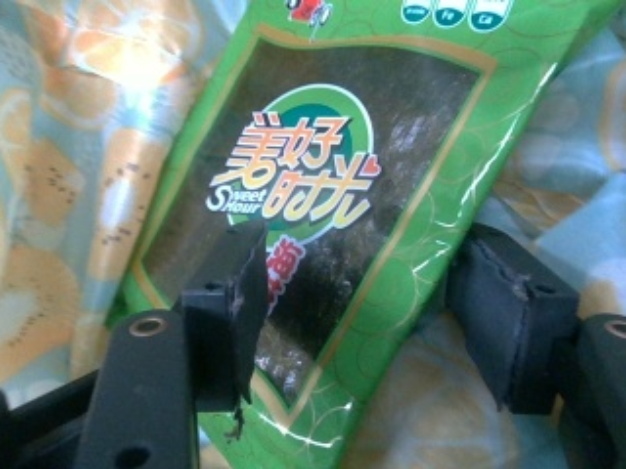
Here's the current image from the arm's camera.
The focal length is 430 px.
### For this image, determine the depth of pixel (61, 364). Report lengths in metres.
0.141

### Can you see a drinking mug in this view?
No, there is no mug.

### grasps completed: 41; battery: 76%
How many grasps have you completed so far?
41 grasps

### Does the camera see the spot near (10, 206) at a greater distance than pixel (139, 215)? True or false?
False.

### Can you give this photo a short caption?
Green packet between black gripper jaws

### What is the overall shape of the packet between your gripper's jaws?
The packet is a flat, elongated rectangle.

